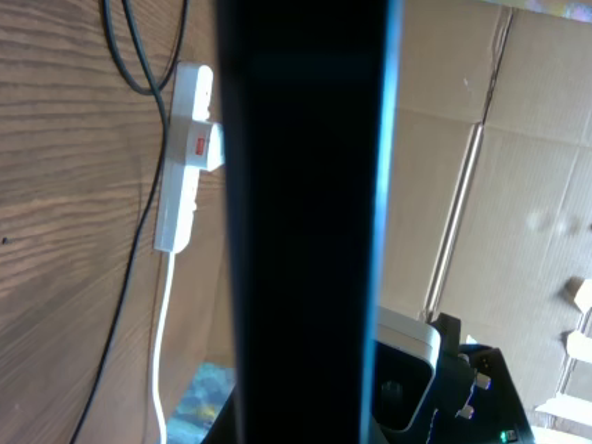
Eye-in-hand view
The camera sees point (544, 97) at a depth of 32.1 inches.
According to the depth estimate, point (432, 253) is 35.5 inches from the camera.
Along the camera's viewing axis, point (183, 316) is 26.6 inches out.
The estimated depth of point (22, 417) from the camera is 12.1 inches.
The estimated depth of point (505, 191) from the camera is 33.8 inches.
